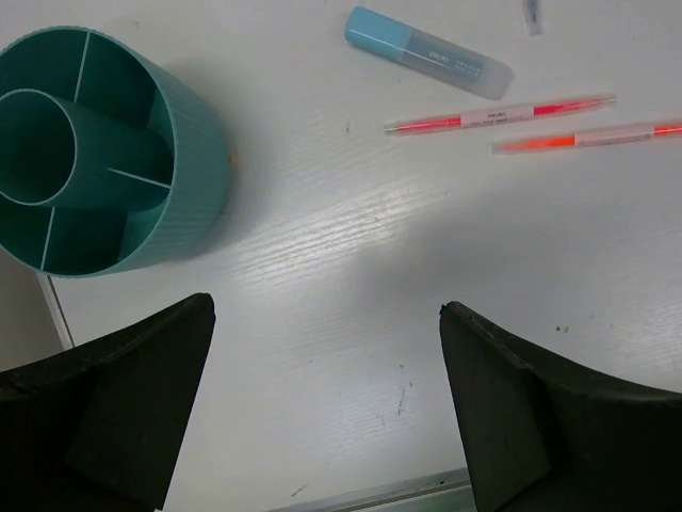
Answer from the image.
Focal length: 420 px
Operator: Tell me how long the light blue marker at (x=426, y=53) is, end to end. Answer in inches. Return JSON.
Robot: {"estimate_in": 4.8}
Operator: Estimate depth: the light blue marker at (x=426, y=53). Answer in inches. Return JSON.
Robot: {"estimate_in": 11.2}
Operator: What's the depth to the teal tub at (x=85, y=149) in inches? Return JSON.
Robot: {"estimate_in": 8.8}
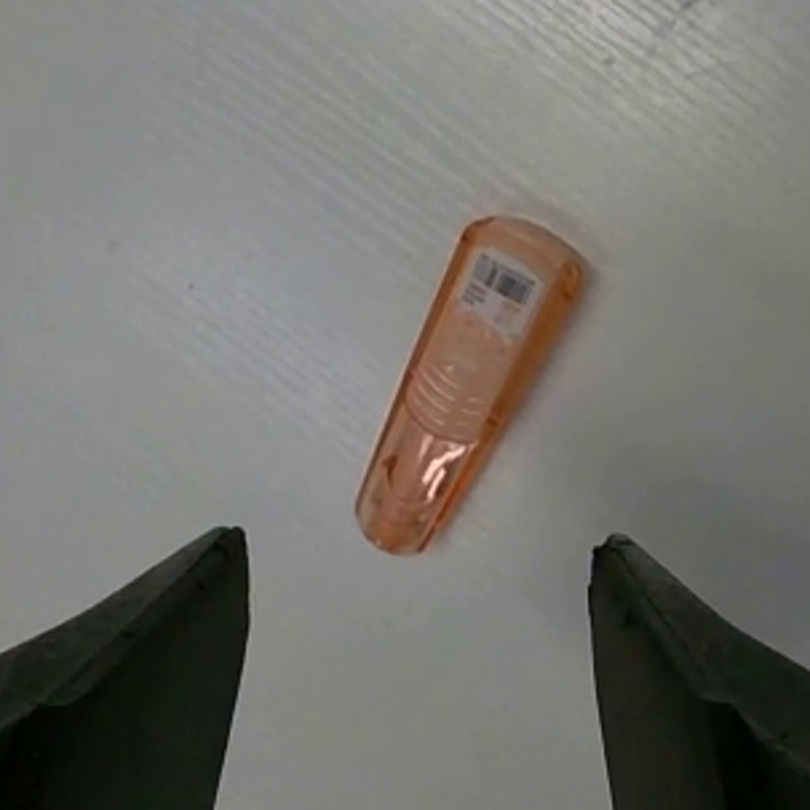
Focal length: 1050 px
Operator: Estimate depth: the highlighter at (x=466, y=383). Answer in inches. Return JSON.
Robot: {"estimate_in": 9.1}
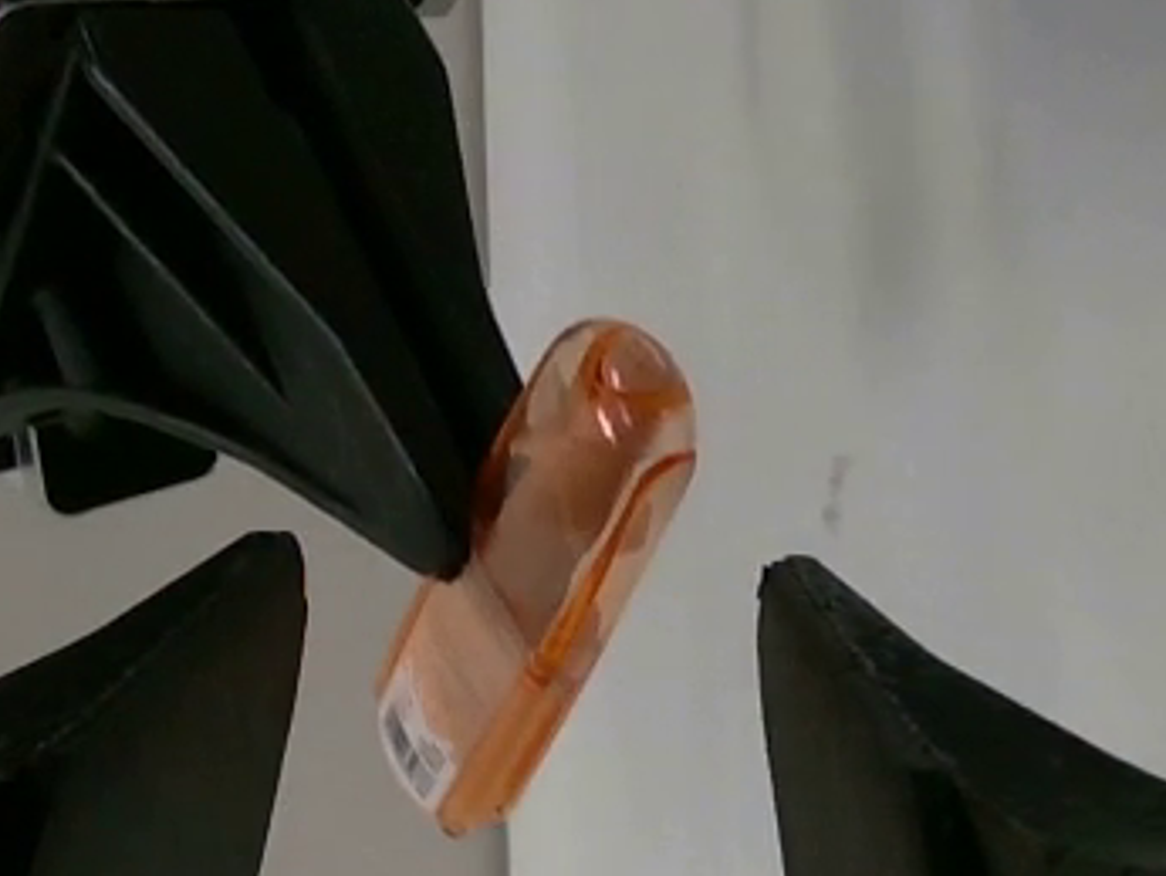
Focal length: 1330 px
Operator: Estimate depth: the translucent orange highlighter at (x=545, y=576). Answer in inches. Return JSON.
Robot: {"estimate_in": 5.9}
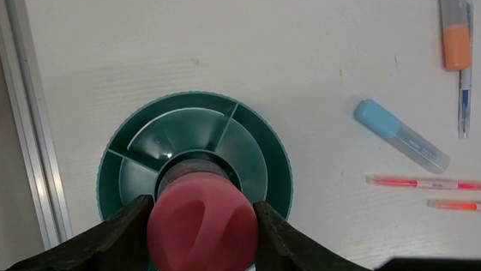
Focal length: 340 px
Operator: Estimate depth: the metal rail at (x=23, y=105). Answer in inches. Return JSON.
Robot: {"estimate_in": 13.7}
